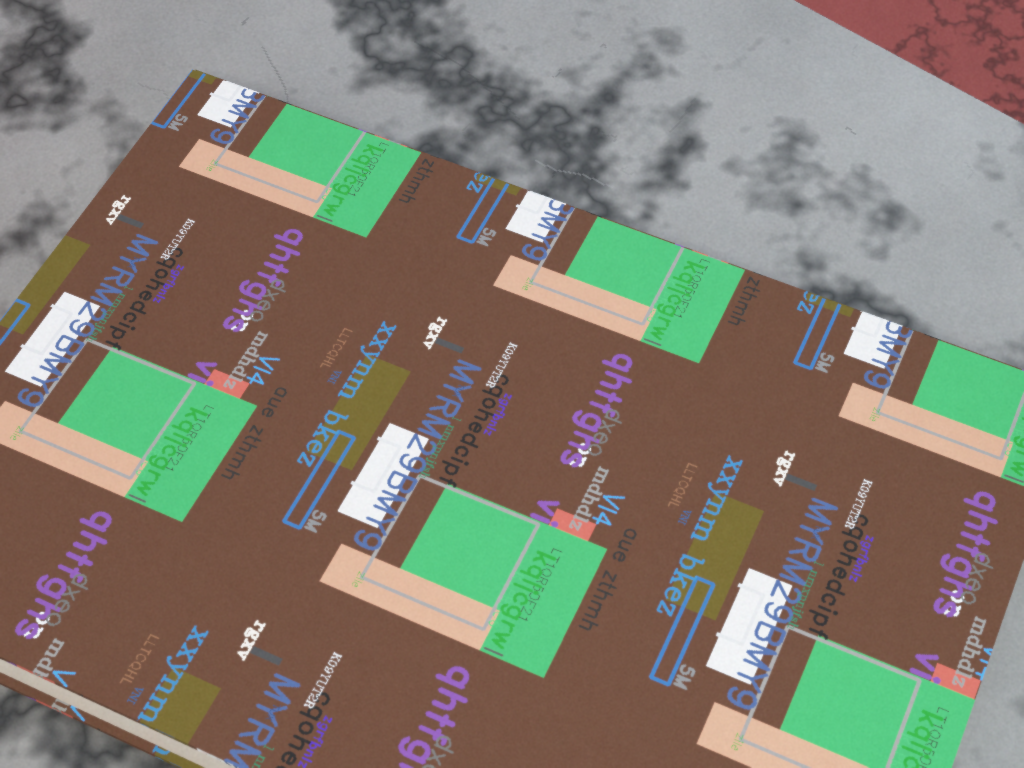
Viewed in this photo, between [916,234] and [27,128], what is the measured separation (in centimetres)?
17.2

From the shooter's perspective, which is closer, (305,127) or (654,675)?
(654,675)

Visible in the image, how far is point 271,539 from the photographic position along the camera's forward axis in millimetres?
280

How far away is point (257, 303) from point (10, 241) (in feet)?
0.19

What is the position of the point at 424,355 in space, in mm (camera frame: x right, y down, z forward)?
(-15, -5, 299)

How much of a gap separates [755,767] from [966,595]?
0.04 m

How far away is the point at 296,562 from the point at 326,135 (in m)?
0.09

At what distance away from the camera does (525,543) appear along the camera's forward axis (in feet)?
0.92

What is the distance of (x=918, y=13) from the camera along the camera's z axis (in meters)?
1.48

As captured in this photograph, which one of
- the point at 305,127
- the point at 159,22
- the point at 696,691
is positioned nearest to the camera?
the point at 696,691

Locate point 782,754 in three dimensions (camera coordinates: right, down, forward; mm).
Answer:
(40, 54, 261)

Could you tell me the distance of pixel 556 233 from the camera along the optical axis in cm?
31.4

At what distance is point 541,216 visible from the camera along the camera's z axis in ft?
1.04

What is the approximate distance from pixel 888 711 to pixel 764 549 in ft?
0.10

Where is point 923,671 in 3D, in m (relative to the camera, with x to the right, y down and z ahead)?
(0.062, 0.043, 0.268)

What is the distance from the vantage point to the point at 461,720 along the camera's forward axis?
0.26m

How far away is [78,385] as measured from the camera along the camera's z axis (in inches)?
11.65

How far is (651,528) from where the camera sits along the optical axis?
0.923ft

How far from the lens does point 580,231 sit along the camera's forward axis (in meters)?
0.31

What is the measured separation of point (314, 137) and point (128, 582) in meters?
0.09

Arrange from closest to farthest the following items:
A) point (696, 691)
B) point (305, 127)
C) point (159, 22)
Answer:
point (696, 691) → point (305, 127) → point (159, 22)
